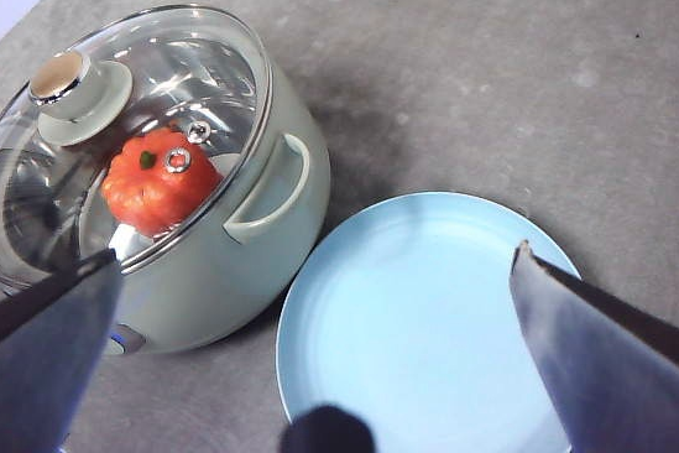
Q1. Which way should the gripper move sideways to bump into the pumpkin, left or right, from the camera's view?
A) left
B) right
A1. A) left

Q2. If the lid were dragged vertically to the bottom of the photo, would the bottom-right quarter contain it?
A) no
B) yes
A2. A) no

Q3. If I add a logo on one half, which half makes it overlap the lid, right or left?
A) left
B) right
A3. A) left

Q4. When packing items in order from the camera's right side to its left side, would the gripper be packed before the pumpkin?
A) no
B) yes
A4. B) yes

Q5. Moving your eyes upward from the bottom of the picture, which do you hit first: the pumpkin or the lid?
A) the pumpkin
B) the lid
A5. A) the pumpkin

